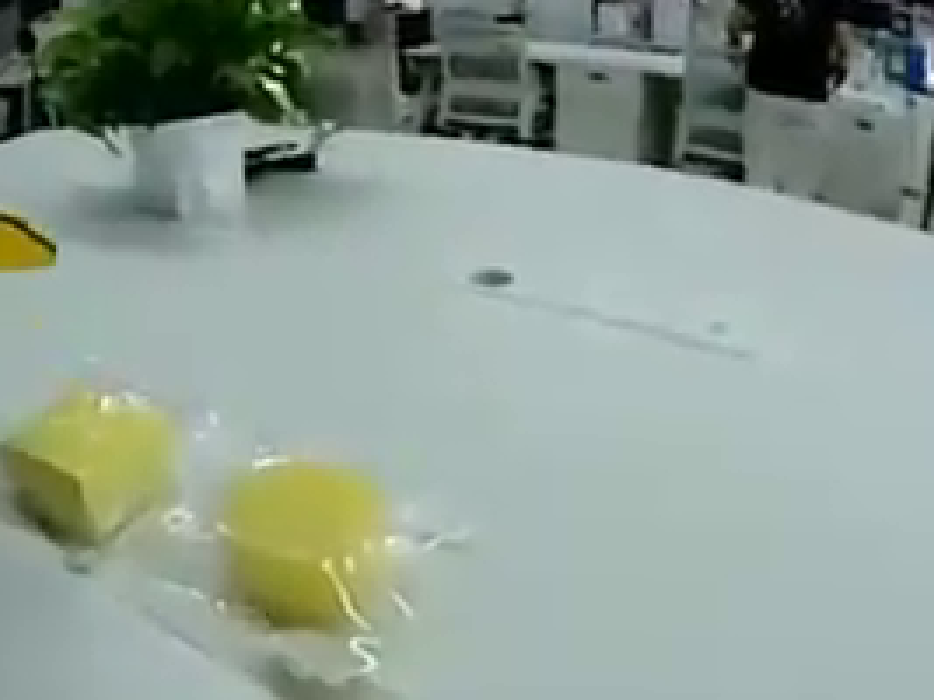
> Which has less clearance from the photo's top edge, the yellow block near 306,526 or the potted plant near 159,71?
the potted plant
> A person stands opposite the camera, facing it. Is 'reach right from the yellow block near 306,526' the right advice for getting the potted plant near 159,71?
yes
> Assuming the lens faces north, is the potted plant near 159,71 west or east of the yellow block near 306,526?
west
